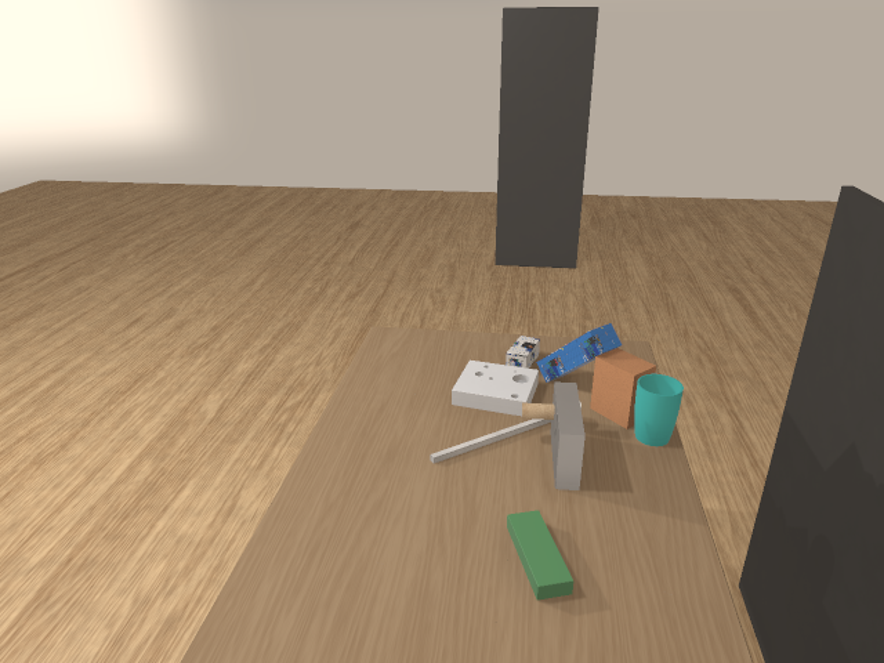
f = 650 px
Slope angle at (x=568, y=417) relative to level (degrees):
0
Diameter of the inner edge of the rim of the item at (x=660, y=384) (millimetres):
63
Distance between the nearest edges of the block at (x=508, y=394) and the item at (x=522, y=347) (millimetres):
31
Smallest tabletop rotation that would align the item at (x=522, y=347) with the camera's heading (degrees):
26
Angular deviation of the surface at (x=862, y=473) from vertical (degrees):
0
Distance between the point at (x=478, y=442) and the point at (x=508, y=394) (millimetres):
127
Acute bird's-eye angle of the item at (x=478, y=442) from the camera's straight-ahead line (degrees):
61
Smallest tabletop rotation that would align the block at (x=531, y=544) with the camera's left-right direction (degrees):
79
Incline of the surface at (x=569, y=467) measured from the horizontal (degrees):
90
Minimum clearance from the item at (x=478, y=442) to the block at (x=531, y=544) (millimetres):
169
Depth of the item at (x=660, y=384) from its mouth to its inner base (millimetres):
94
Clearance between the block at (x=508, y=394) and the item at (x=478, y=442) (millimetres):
25
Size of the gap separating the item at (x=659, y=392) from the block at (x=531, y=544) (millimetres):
256
